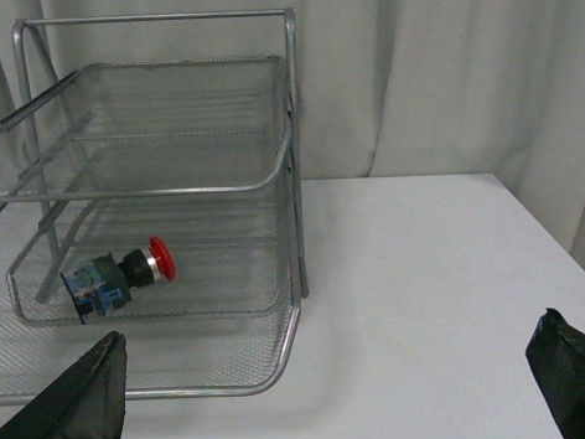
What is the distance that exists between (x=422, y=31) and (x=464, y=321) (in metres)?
0.36

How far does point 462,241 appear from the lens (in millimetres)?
600

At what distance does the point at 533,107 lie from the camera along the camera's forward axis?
2.255 ft

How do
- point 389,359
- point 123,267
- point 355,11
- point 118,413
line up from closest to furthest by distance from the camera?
point 118,413 < point 123,267 < point 389,359 < point 355,11

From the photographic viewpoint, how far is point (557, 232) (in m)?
0.70

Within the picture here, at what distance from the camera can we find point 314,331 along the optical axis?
1.525 ft

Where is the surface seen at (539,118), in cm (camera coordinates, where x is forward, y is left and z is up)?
(68.0, -33.3, 13.6)

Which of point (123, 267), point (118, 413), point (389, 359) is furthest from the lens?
point (389, 359)

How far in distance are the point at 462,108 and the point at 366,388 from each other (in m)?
0.43

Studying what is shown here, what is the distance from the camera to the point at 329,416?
0.39m

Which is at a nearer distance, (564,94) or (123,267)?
(123,267)

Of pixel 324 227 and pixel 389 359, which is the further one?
pixel 324 227

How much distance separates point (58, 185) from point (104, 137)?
0.17 metres

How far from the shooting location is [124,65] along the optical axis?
619 millimetres

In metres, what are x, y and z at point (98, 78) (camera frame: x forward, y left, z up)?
(0.627, 0.252, 0.183)

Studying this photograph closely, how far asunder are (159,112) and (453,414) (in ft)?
1.64

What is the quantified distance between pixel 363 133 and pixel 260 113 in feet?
0.48

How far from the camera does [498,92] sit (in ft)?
2.21

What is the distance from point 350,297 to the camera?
50.8 cm

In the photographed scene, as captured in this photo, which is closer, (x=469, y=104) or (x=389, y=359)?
(x=389, y=359)

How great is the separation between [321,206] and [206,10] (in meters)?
0.28

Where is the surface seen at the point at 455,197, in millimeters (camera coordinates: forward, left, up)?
(686, -222, 30)

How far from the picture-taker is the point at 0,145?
0.40 meters
